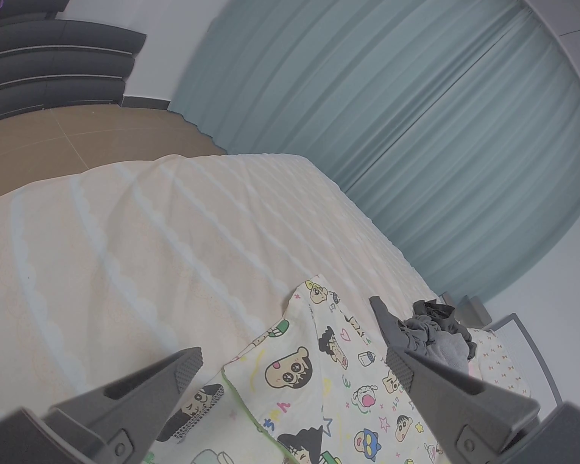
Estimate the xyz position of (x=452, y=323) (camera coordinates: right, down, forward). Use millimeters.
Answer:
(518, 276, 463)

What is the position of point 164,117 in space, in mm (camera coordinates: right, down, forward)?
(-1030, -974, 1353)

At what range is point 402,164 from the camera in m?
1.156

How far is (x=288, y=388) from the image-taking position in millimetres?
156

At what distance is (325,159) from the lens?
1302 mm

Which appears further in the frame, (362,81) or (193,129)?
(193,129)

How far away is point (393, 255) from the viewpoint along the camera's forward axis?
0.888 meters

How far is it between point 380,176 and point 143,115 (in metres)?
1.800

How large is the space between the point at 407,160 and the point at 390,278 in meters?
0.938

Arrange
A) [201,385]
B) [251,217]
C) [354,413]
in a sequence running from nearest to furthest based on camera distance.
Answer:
1. [201,385]
2. [354,413]
3. [251,217]

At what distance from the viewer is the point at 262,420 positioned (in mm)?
121

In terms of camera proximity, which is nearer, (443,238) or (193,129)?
(443,238)

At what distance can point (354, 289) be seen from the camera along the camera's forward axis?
14.99 inches

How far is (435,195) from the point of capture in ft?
3.772

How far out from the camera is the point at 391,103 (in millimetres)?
1038

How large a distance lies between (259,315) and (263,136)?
1414 mm

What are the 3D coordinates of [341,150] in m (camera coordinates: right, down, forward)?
(0.337, -0.549, 1.246)

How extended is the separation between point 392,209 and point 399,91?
78.3 centimetres

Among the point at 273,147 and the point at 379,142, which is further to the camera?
the point at 273,147

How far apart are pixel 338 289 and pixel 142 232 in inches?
12.51

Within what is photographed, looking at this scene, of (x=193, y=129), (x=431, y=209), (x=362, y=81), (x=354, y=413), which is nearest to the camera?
(x=354, y=413)

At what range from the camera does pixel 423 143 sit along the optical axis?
1063mm

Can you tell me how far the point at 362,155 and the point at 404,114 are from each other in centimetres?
38.9
